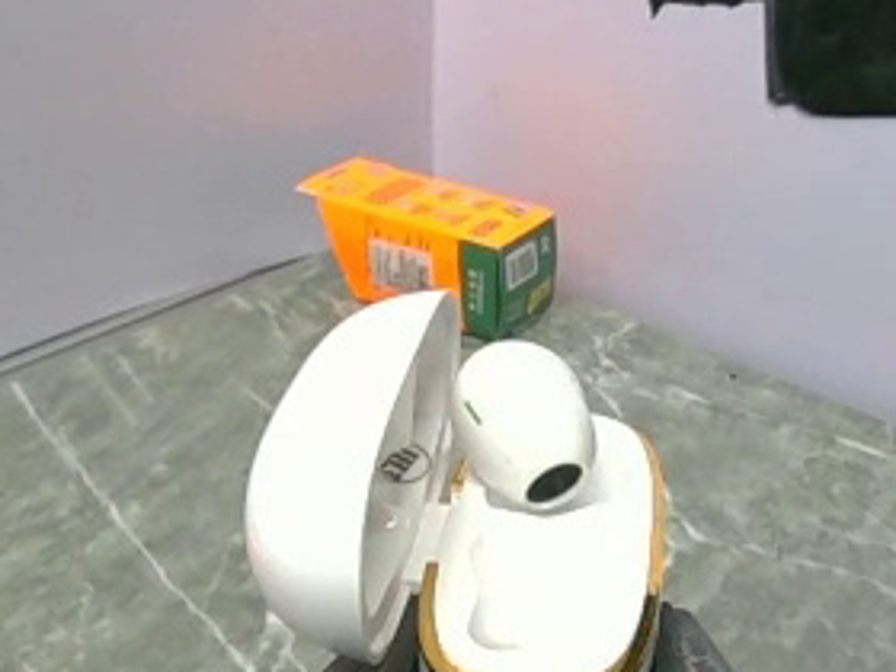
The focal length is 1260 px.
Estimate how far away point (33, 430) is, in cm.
68.8
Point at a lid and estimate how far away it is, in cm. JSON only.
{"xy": [353, 452], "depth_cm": 11.4}
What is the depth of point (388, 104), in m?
0.918
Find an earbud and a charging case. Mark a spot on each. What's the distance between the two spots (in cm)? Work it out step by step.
Earbud: pixel (523, 420), depth ≈ 13.1 cm
Charging case: pixel (536, 606), depth ≈ 12.0 cm
Difference in the image plane ≈ 1.8 cm
Depth difference = 13.1 - 12.0 = 1.1 cm
Distance = √(difference in the image plane² + depth difference²) = √(1.8² + 1.1²) = 2.1 cm
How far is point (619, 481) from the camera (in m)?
0.136
